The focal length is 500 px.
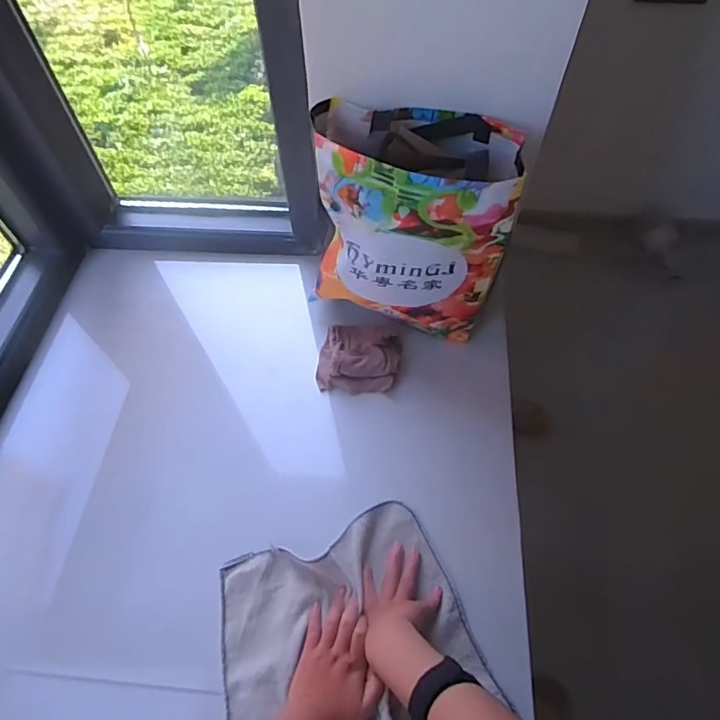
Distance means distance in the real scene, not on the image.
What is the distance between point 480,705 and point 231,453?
49.50 inches

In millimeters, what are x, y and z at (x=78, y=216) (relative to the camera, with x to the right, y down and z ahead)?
(-526, -269, 939)

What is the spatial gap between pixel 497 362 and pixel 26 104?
85.4cm

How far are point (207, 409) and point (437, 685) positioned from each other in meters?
1.224

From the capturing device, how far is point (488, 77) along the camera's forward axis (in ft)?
2.081

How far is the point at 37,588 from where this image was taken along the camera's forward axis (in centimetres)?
77.2

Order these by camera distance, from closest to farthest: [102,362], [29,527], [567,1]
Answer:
[567,1] → [29,527] → [102,362]

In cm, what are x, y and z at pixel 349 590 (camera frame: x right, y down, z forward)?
(-1.3, 28.9, 62.9)

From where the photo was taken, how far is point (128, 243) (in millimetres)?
974

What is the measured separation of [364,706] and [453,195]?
58.3cm

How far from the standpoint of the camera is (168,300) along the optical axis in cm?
128.1

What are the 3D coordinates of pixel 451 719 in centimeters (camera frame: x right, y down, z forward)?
(7.7, 30.2, 42.1)

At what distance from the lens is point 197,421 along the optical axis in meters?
1.507

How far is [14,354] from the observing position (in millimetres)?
829

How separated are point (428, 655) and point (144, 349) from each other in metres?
1.144

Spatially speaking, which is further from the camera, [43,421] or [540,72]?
[43,421]

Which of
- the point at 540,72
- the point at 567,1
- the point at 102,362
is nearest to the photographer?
the point at 567,1

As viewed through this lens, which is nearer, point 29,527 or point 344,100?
point 344,100

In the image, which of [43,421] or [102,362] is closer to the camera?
[43,421]

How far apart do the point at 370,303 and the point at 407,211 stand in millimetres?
205

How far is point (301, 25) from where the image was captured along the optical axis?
604 millimetres

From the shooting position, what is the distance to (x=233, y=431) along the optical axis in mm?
1607

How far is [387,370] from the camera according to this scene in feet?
2.579
